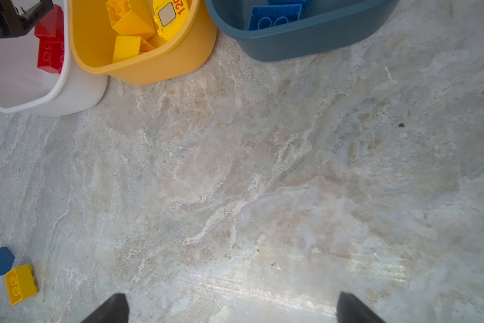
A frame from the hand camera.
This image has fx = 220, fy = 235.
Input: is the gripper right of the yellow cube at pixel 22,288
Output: yes
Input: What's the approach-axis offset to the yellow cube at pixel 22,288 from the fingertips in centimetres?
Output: 17 cm from the fingertips.
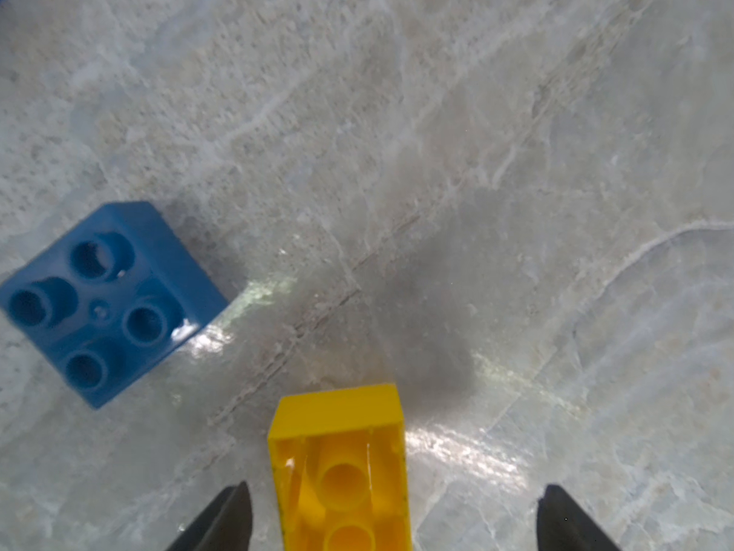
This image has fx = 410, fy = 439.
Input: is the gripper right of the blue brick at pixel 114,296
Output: yes
